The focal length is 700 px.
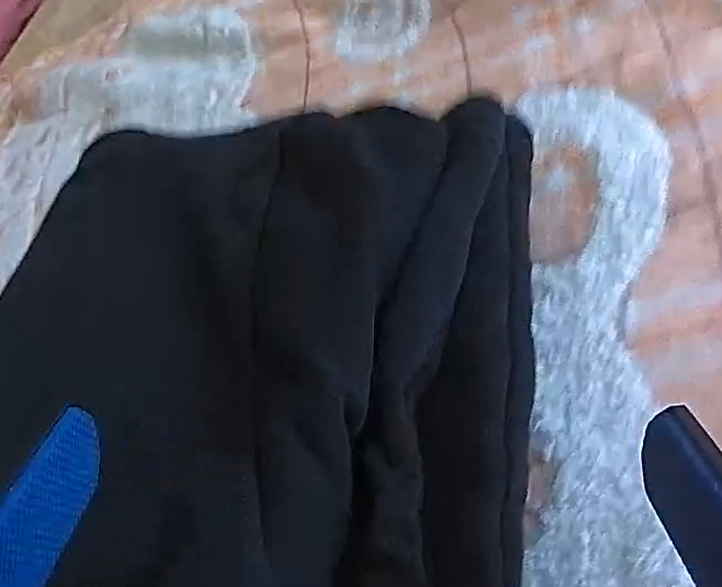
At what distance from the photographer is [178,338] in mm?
188

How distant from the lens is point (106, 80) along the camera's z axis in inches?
17.56

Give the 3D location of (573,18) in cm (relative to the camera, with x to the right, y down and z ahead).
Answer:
(8.5, -10.8, 25.0)

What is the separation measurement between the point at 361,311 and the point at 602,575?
0.282ft

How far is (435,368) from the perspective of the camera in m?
0.17

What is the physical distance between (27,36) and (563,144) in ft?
2.42

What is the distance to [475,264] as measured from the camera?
0.18 meters

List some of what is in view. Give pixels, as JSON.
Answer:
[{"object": "folded black garment", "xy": [265, 441]}]

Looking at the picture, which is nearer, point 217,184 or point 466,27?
point 217,184

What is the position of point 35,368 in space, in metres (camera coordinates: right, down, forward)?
(-0.103, 0.026, 0.202)

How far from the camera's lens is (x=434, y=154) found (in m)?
0.19

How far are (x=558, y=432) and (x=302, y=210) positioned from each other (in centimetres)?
9.1

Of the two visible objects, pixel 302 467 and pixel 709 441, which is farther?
pixel 302 467

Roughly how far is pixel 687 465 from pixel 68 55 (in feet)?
2.03

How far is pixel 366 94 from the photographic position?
29.8 cm

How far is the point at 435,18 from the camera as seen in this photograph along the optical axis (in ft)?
0.98

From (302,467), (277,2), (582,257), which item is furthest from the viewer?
(277,2)

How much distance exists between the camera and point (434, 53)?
0.938 ft
